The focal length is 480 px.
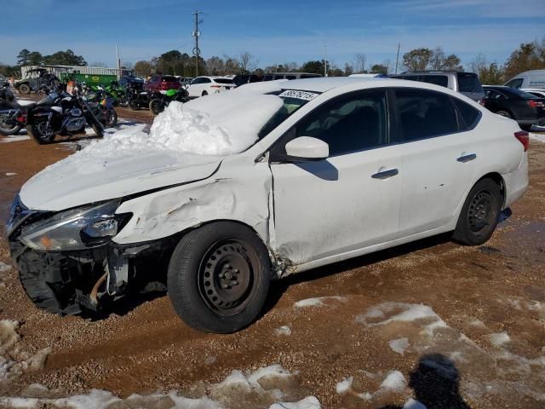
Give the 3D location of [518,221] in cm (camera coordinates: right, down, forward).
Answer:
(308, 22, 604)

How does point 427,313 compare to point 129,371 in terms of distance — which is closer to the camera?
point 129,371

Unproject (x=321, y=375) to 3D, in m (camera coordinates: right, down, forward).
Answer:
(0.29, 1.01, 2.84)

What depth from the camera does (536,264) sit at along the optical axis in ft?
15.0

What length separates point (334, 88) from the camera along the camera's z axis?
3.83 m

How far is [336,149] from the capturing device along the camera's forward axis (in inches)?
145

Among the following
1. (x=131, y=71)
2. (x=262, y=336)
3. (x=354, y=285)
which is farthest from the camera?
(x=131, y=71)

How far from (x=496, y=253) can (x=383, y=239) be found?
163 cm

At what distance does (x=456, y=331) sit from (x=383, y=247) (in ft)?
3.13

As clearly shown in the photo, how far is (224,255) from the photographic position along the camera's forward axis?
314 centimetres

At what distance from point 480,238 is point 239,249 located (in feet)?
9.37

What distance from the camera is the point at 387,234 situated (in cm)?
399

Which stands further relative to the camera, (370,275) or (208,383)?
(370,275)

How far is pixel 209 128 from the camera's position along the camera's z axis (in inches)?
140

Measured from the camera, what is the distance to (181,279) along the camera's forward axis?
9.80 feet

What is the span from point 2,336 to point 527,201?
22.5 ft

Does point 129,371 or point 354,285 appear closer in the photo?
point 129,371

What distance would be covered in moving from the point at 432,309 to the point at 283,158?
1615 millimetres

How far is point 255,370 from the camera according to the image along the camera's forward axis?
2.89m

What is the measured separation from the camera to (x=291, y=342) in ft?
10.5

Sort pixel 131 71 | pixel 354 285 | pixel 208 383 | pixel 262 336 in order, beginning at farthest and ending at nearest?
1. pixel 131 71
2. pixel 354 285
3. pixel 262 336
4. pixel 208 383

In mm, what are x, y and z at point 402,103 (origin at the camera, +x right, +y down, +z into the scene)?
(1108, -861, 4113)

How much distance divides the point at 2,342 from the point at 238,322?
154 centimetres
